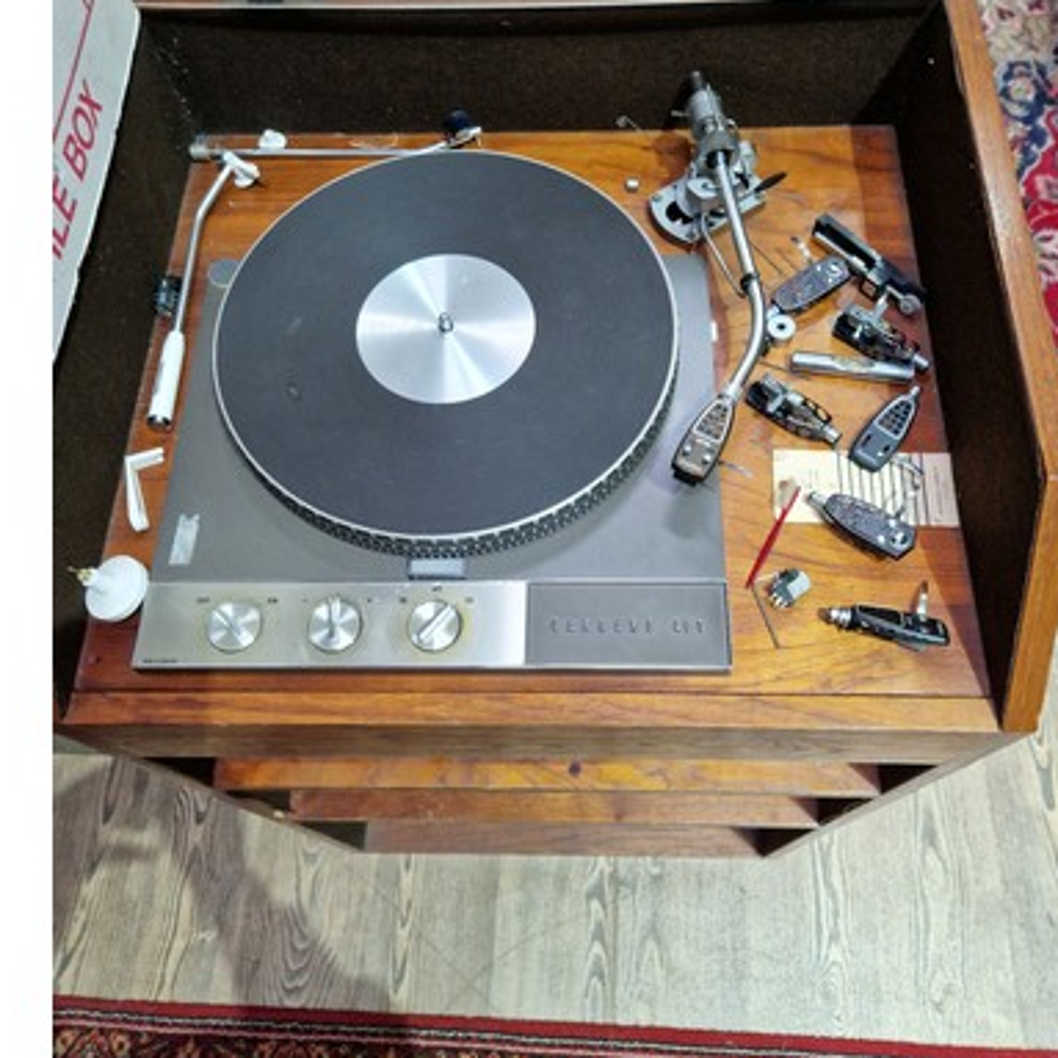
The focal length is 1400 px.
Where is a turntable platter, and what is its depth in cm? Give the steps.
Position in the image: (446, 354)
Endpoints: (219, 388), (672, 316)
Apparent size = √((672 − 219)² + (388 − 316)²) = 459 px
Physical size ≈ 30.0 cm
Depth = focal length × physical size ÷ apparent size = 1400 × 30.0 ÷ 459 = 91.5 cm
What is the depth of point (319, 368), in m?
0.92
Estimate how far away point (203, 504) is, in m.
0.92
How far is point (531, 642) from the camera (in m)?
0.86
